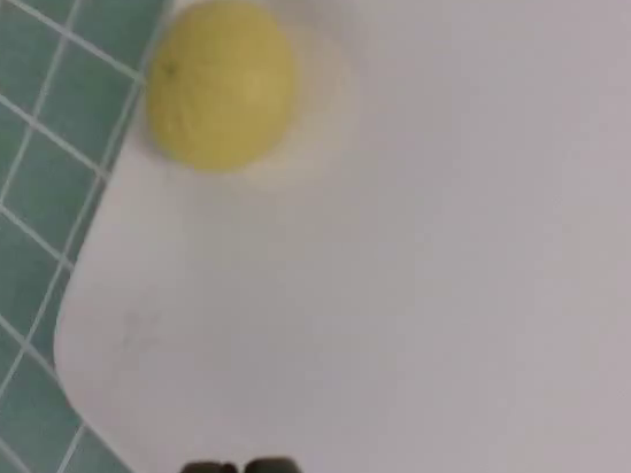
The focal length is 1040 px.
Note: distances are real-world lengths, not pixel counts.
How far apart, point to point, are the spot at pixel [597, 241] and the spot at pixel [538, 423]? 53 mm
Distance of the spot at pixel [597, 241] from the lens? 295 mm
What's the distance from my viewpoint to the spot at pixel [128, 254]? 402 mm
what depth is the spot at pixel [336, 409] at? 342 mm
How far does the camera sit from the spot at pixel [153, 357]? 393 mm
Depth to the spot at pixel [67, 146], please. 443 mm
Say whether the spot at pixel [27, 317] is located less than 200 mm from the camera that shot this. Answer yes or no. no
